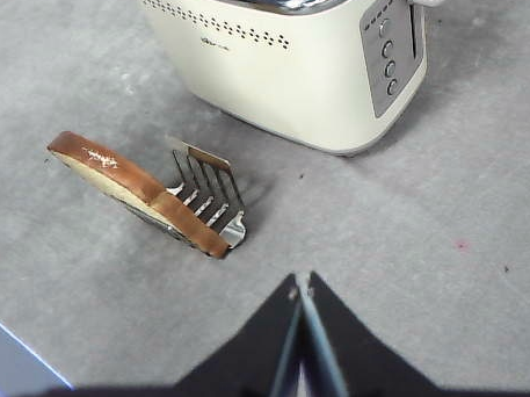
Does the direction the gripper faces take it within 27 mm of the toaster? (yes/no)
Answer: No.
